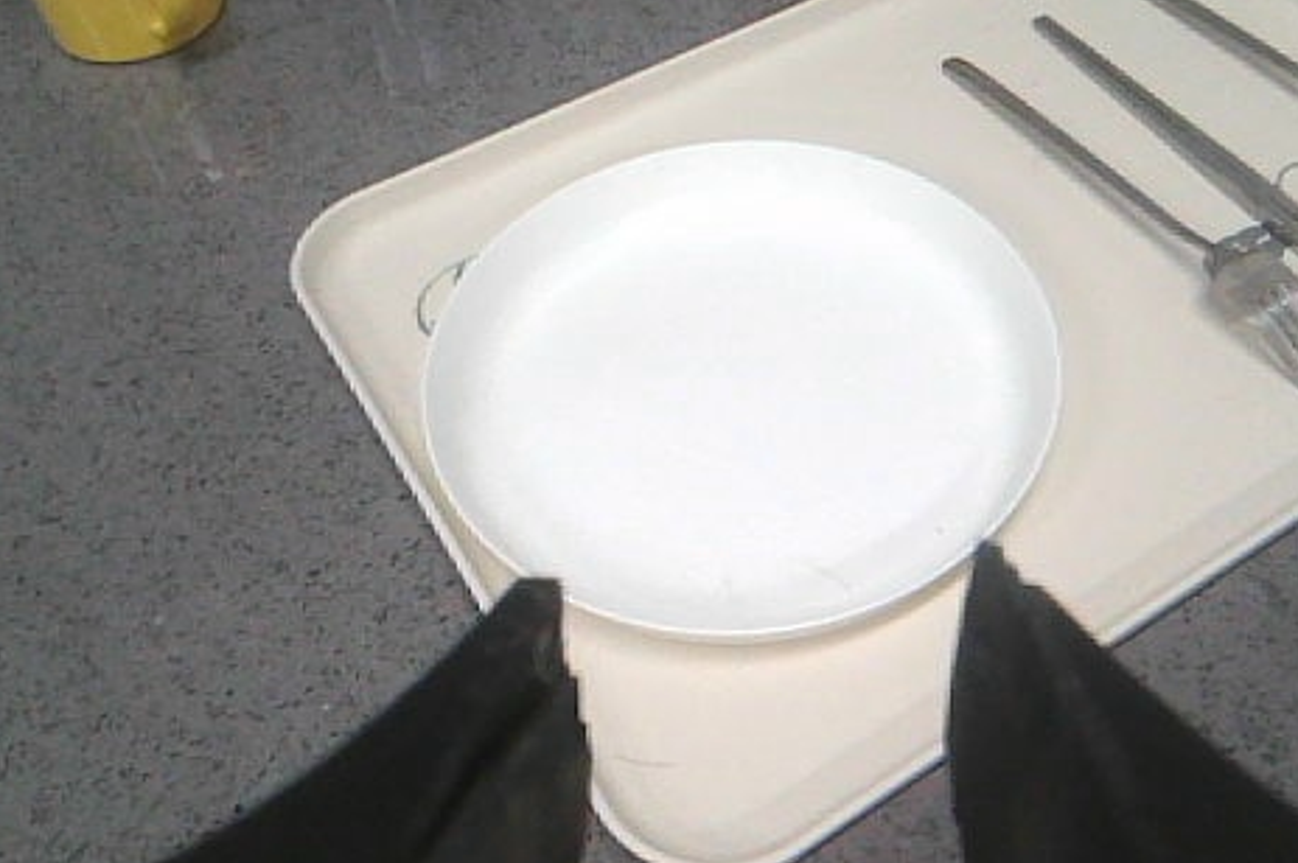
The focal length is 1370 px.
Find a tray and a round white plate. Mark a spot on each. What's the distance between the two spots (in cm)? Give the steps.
Tray: at (735, 752), depth ≈ 34.0 cm
Round white plate: at (741, 393), depth ≈ 40.9 cm
Difference in the image plane ≈ 8.7 cm
Depth difference = 40.9 − 34.0 = 6.9 cm
Total distance = √(difference in the image plane² + depth difference²) = √(8.7² + 6.9²) = 11.1 cm
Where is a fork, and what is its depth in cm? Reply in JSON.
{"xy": [1260, 295], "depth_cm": 41.1}
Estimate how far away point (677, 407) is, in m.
0.407
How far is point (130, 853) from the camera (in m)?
0.331
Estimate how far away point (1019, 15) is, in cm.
52.7
